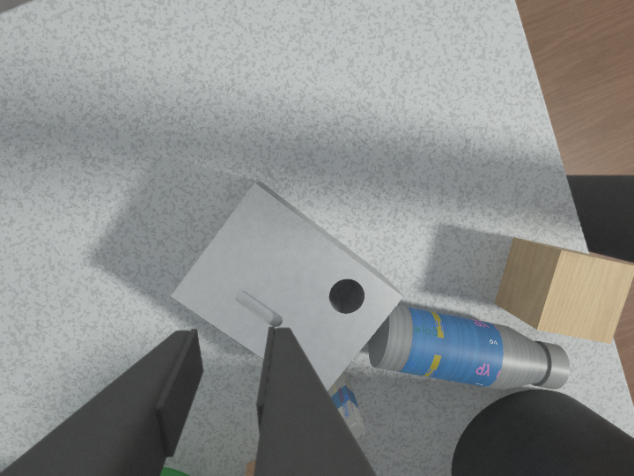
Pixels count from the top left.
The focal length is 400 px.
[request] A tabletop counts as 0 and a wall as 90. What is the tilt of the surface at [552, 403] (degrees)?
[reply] 86
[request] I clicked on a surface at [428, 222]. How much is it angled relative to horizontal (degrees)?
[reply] 0
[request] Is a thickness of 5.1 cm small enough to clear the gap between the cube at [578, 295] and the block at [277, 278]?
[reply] yes
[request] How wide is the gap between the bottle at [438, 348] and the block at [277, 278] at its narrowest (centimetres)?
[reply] 0.7
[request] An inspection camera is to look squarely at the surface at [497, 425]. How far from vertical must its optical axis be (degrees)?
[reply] 86
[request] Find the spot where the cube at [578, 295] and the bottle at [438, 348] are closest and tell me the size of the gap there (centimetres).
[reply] 0.9
